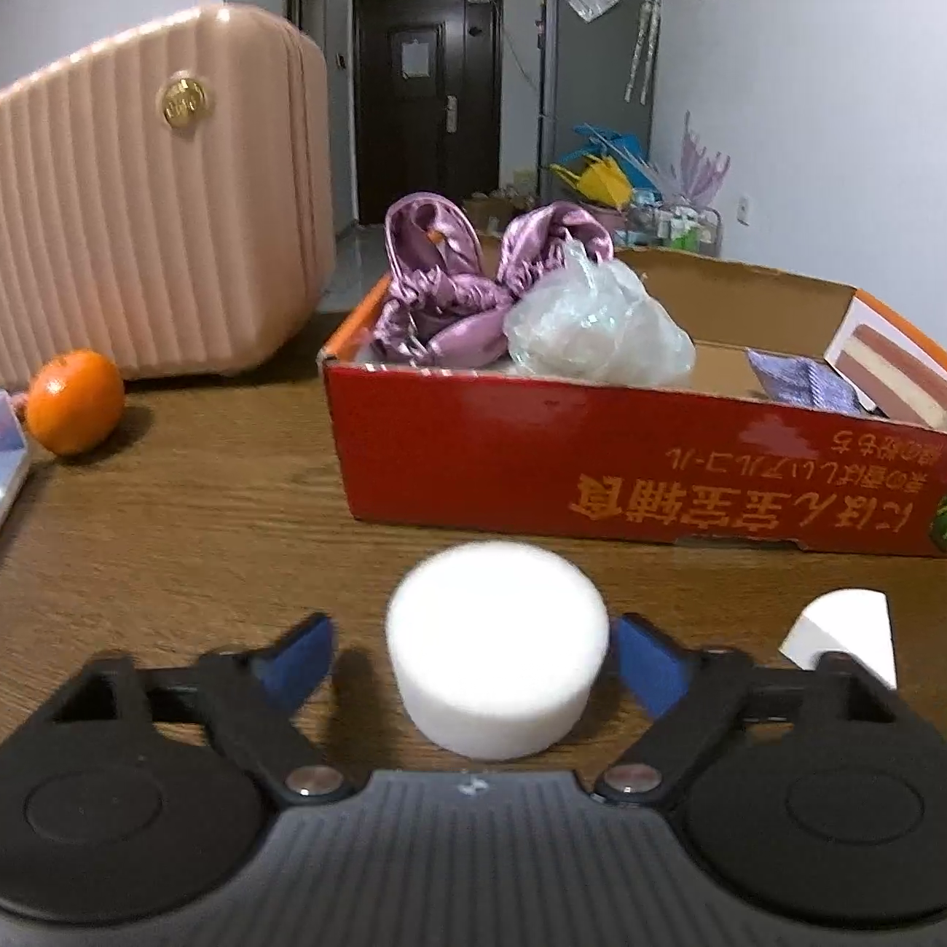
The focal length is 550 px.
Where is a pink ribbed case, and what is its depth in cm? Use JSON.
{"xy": [84, 221], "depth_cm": 23.5}
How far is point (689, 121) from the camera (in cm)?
174.5
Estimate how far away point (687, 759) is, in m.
0.064
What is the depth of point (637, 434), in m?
0.177
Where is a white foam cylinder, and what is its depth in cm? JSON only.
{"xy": [497, 632], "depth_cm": 13.9}
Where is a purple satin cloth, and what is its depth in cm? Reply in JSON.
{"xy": [443, 314], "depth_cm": 21.0}
